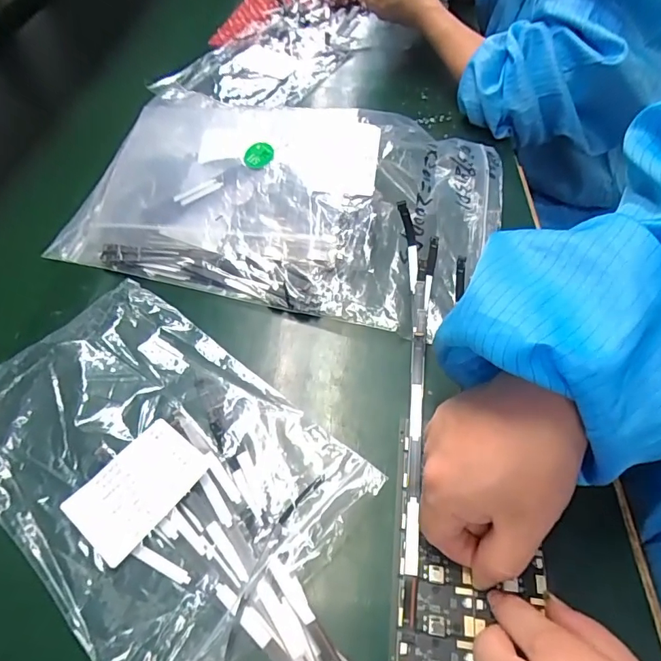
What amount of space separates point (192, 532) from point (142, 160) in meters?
0.31

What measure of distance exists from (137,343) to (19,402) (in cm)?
8.0

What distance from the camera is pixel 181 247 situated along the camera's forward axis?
37.1 cm

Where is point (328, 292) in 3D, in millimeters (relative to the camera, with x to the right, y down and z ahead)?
(-1, -27, 339)

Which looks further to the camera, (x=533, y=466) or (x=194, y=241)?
(x=194, y=241)

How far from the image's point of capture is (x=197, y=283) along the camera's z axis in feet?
1.20

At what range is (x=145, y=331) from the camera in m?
0.33

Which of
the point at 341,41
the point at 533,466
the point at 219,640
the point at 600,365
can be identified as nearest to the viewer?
the point at 600,365

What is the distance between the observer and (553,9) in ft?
1.35

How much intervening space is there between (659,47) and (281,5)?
20.93 inches

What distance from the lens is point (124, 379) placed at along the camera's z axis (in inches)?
11.95

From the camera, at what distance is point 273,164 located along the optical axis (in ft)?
1.22

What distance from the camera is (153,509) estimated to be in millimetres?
258

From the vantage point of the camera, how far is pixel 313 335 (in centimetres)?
33.5

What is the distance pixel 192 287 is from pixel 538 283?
0.25m

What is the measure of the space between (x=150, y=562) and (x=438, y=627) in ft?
0.49

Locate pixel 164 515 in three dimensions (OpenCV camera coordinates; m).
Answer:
(-0.091, 0.102, 0.257)

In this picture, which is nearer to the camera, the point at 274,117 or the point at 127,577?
the point at 127,577

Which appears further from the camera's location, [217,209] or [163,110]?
[163,110]

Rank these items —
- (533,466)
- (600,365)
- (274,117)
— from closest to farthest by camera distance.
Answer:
(600,365)
(533,466)
(274,117)

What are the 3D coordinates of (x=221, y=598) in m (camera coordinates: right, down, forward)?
(-0.054, 0.133, 0.232)

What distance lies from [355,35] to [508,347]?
603 mm

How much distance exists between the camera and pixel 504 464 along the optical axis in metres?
0.20
